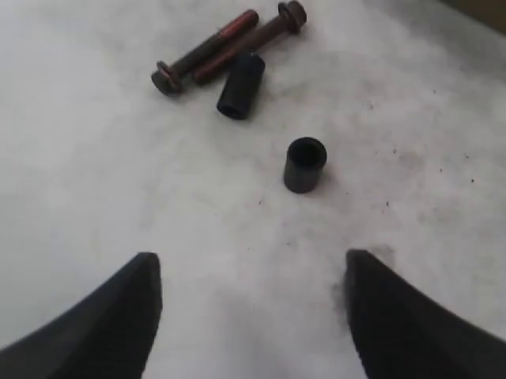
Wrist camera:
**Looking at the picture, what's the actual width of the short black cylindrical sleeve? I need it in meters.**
0.017m

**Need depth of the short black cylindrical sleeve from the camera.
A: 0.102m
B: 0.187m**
B

